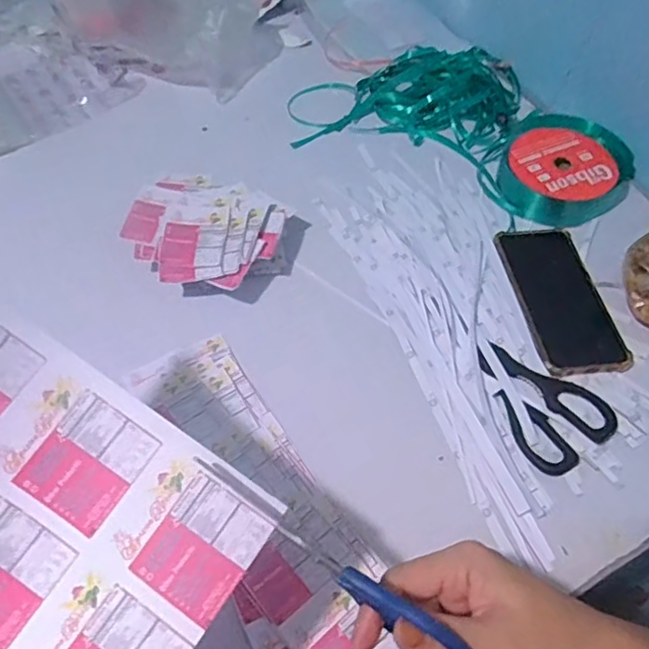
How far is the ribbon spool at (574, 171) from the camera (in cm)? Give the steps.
Opposite edges: (496, 173), (634, 173)
Real size ≈ 15.0 cm
Apparent size = 634 − 496 = 138 px
Focal length ≈ 600 px
Depth = focal length × real size / apparent size = 600 × 15.0 / 138 = 65.2 cm
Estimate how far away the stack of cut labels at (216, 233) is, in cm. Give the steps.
Opposite edges: (120, 232), (284, 252)
Real size ≈ 16.5 cm
Apparent size = √((284 − 120)² + (252 − 232)²) = 165 px
Depth = focal length × real size / apparent size = 600 × 16.5 / 165 = 60.0 cm
